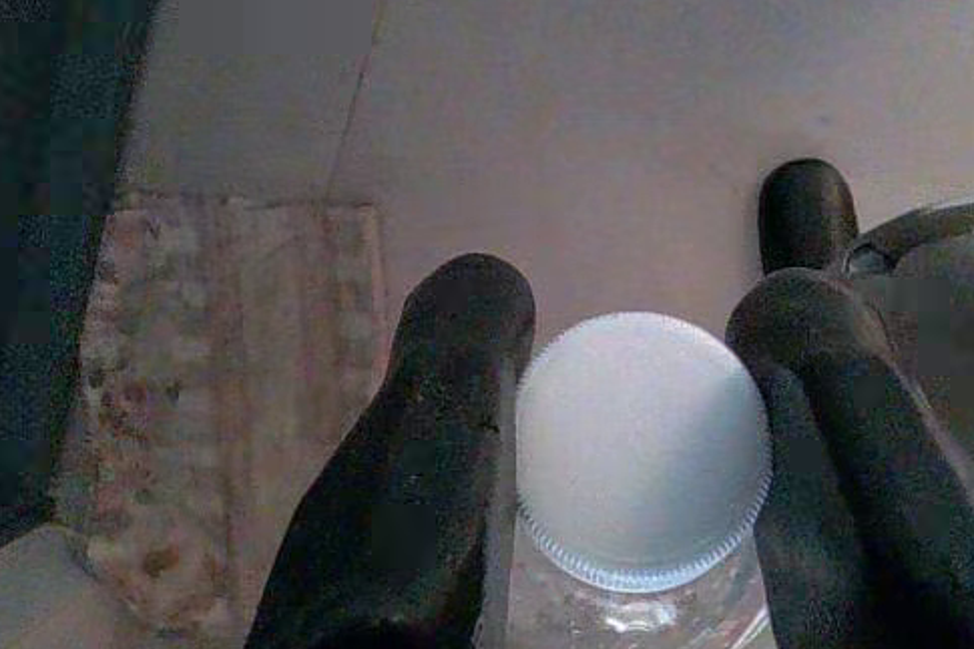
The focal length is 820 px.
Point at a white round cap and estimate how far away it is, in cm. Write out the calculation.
Pixel: (641, 435)
Opposite edges: (643, 314), (643, 591)
Apparent span = 591 − 314 = 277 px
Physical span ≈ 2.9 cm
Depth = focal length × physical span ÷ apparent span = 820 × 2.9 ÷ 277 = 8.6 cm
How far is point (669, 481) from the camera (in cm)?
8.5
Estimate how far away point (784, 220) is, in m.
0.60
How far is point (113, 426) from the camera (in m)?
0.71
